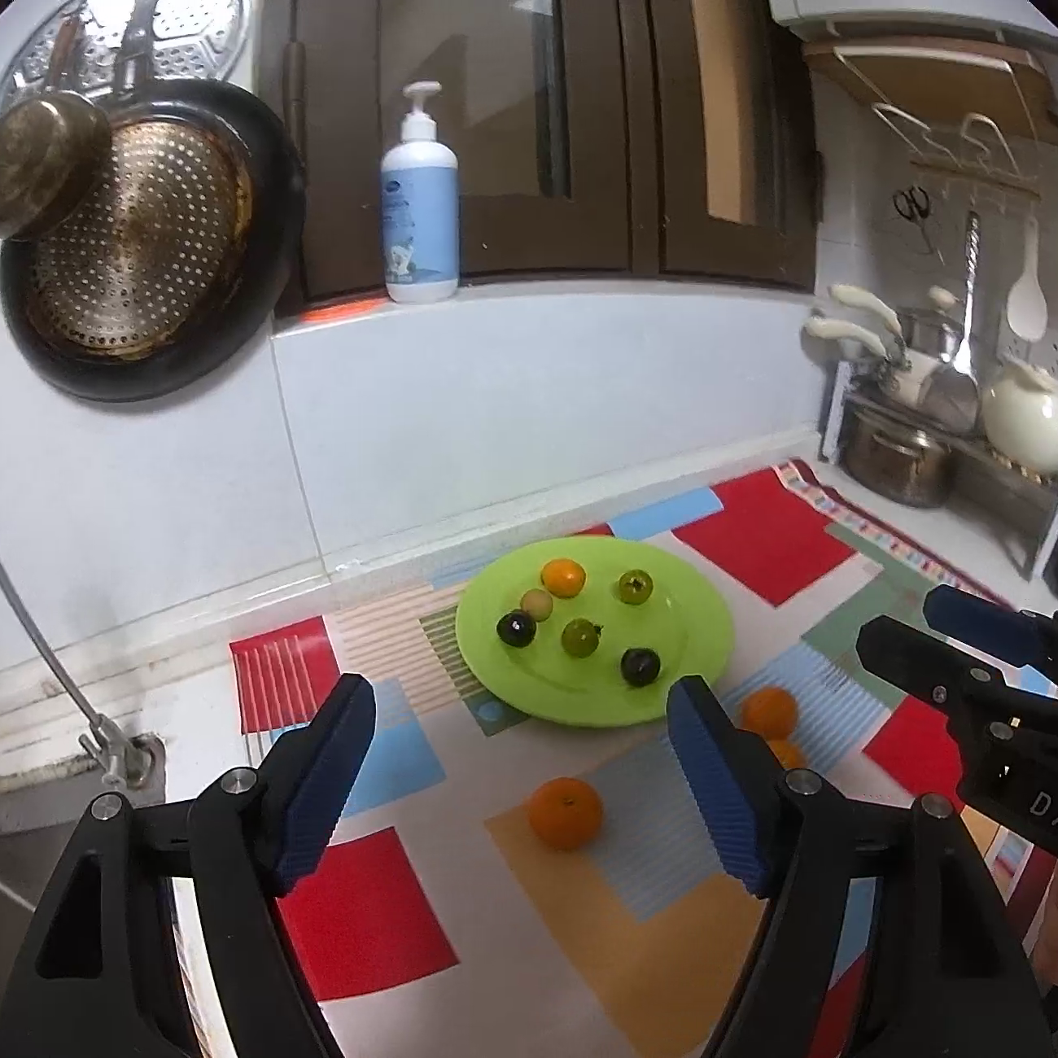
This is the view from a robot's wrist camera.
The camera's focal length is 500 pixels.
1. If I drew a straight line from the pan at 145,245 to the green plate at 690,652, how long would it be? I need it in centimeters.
Somewhere around 44.7 cm.
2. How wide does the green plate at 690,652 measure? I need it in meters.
Around 0.211 m, I'd say.
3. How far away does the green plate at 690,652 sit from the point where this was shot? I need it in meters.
The camera is 0.348 m from the green plate at 690,652.
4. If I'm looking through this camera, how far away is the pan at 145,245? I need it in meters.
It's roughly 0.178 m from the lens.
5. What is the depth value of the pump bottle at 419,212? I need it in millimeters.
Estimated at 290 mm.
